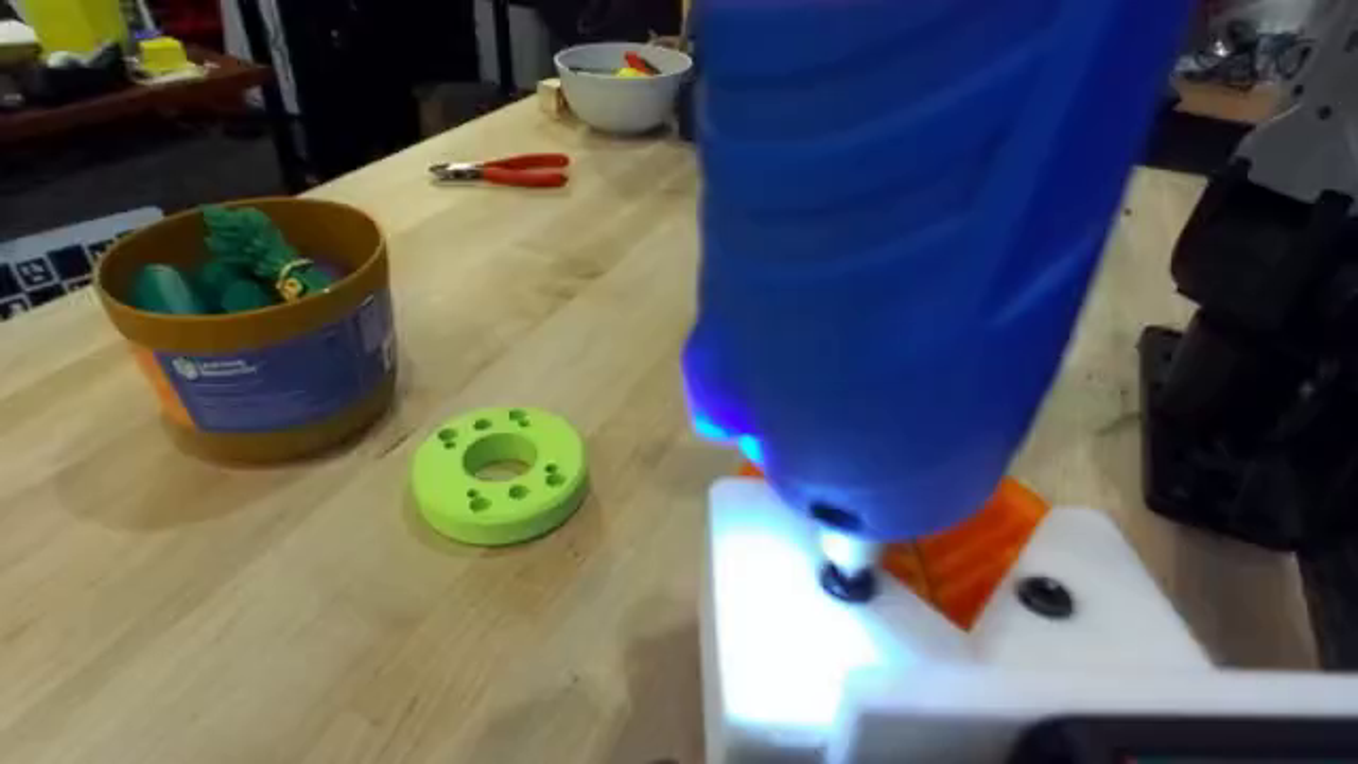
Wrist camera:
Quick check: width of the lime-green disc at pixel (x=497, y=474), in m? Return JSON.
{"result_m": 0.086}
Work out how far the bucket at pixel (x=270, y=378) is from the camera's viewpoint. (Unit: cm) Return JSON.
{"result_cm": 37.6}
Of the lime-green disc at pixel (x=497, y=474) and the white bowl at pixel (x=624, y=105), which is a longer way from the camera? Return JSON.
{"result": "white bowl"}
